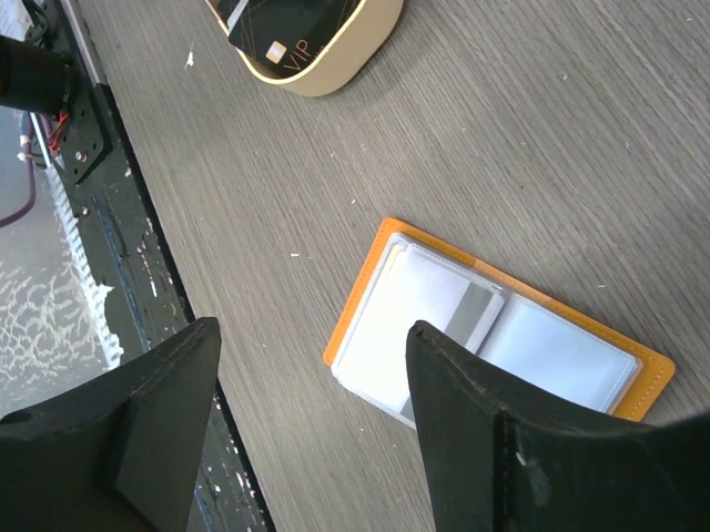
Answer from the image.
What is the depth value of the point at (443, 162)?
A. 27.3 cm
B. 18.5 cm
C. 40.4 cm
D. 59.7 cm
A
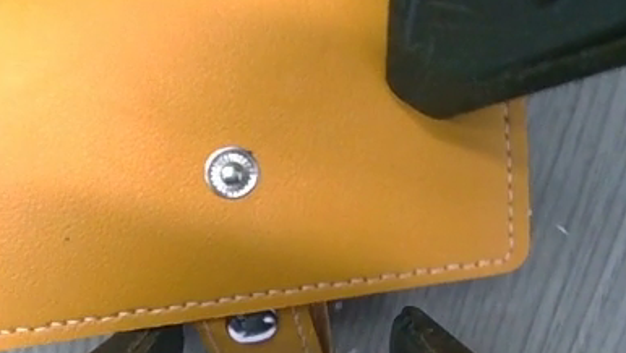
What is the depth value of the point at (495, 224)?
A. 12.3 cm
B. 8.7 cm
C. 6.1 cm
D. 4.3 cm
A
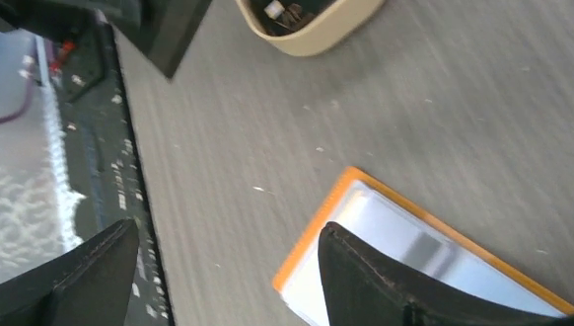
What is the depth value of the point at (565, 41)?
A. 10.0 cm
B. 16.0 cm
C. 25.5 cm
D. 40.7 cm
C
